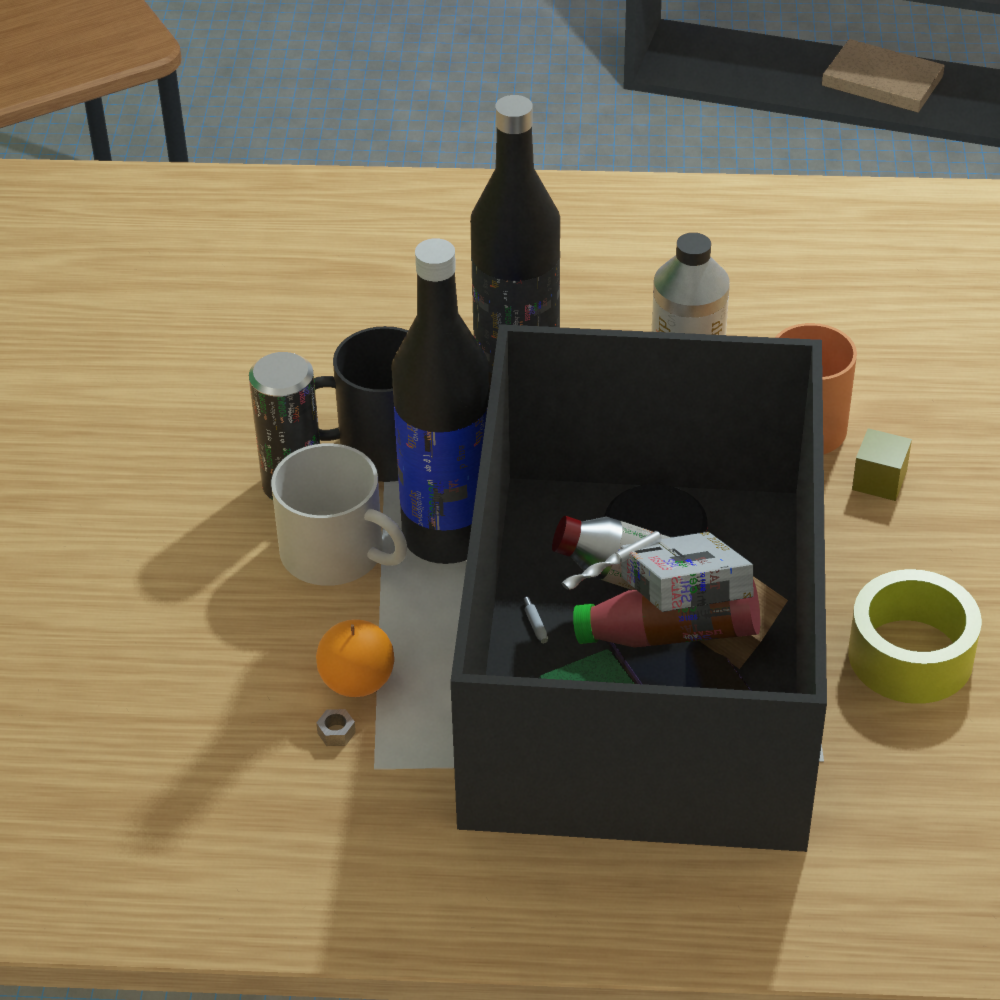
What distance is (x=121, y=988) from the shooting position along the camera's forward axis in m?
1.658

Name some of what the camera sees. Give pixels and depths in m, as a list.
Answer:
- bottle [514, 237]: 1.910 m
- box [688, 572]: 1.701 m

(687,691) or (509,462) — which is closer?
(687,691)

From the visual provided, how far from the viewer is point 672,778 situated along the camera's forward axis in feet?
5.435

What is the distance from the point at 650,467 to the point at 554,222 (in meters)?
0.222

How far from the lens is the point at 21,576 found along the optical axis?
6.272 feet

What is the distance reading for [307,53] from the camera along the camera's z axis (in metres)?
3.997

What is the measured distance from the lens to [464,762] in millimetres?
1665

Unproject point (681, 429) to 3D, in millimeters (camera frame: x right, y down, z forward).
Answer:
(151, -59, 1923)

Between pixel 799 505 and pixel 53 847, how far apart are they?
66.1cm

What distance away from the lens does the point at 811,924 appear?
65.30 inches

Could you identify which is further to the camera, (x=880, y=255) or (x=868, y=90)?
(x=868, y=90)

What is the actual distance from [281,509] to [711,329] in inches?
16.79

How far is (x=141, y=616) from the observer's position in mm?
1878

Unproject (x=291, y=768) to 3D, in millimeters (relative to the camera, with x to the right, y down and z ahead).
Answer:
(-160, 205, 1765)

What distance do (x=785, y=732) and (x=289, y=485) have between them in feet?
1.674

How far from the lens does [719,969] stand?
1.633m

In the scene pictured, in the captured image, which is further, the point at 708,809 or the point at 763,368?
the point at 763,368
